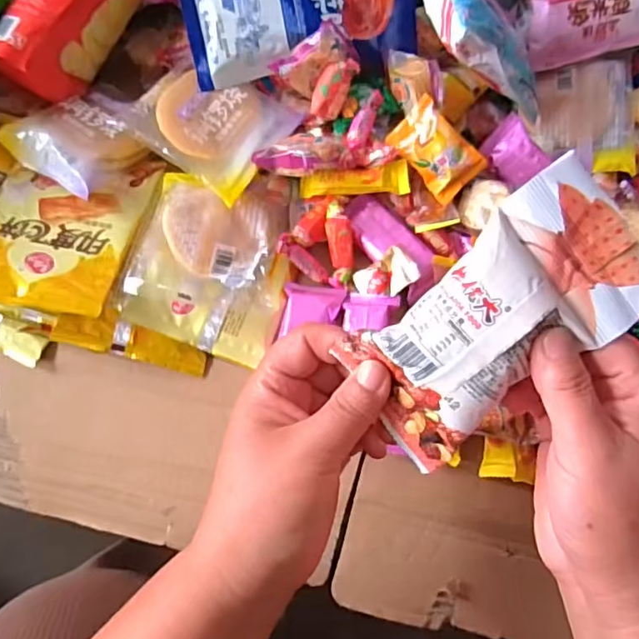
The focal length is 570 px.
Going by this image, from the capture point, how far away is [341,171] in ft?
1.406

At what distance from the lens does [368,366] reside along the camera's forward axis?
27.1 cm

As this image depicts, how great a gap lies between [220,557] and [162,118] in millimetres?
326

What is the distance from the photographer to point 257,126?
17.10 inches

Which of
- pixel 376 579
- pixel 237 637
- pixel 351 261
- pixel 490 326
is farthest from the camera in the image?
pixel 351 261

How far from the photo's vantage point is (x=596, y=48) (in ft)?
1.483

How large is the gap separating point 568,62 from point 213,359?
1.217 feet

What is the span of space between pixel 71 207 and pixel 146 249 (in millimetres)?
65

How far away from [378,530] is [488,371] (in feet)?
0.653

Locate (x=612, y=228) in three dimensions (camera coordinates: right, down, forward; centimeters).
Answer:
(12.7, -3.9, 24.0)

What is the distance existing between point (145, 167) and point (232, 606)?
0.340 metres

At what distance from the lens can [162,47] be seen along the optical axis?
49.4 centimetres

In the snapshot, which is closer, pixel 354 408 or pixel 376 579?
pixel 354 408

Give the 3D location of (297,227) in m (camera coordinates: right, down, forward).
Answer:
(-0.015, -0.069, 0.431)

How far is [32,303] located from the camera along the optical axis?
0.391 meters

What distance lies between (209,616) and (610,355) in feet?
0.698

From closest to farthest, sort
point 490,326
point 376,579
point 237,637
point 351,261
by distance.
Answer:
point 490,326
point 237,637
point 376,579
point 351,261

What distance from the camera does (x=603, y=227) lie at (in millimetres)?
240

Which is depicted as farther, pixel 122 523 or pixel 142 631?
pixel 122 523

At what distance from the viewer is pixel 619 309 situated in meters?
0.244

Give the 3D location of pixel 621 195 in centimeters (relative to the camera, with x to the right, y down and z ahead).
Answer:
(23.7, -9.7, 43.2)

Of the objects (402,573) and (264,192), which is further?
(264,192)

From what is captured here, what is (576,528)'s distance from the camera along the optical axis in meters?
0.235
